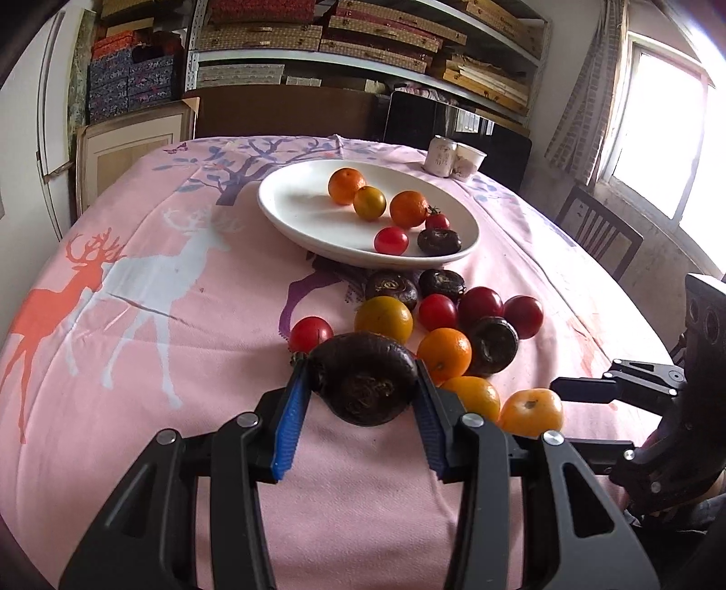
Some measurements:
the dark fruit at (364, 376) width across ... 4.4 centimeters.
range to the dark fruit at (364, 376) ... 10.3 centimeters.
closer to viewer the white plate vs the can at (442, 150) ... The white plate.
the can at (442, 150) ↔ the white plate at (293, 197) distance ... 40.2 centimeters.
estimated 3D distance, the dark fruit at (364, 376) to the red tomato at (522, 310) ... 17.0 centimeters.
